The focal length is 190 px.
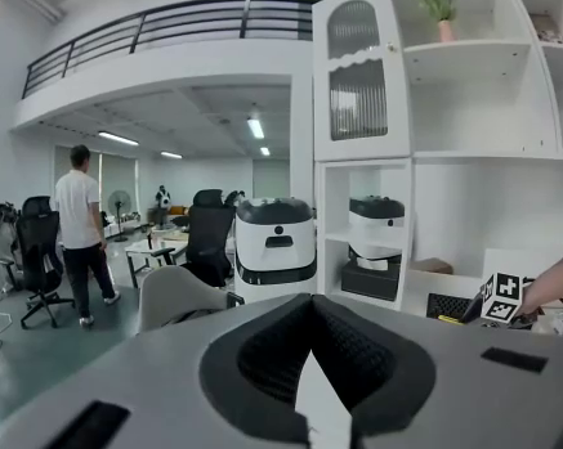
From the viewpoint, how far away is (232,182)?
4.664 meters

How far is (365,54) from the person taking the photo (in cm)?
41.4

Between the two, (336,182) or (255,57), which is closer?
(336,182)

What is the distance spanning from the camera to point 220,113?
116.08 inches

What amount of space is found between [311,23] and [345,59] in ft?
7.354

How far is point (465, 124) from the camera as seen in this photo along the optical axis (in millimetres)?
443

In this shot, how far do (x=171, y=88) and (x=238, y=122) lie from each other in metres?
1.632

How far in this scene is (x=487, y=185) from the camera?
0.683m

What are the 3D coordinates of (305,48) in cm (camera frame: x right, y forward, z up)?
(20.5, 154.9, 184.5)

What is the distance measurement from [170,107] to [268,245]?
3.117 meters

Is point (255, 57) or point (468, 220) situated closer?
point (468, 220)

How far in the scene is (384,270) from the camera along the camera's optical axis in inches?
25.31

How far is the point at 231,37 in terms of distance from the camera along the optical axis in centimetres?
167.3

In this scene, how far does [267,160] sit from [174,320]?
13.301ft

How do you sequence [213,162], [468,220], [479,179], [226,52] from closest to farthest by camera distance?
[479,179] < [468,220] < [226,52] < [213,162]

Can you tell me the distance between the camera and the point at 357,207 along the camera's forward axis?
4.250 ft

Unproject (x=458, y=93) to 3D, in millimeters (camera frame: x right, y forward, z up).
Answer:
(620, 427, 457)

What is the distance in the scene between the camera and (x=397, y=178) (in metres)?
1.548

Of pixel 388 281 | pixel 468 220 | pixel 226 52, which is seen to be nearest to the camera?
pixel 388 281

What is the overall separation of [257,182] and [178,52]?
3176 millimetres

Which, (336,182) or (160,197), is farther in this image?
(160,197)

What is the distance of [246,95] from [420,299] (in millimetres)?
3114

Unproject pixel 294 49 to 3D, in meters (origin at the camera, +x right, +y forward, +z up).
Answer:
(0.082, 1.557, 1.817)
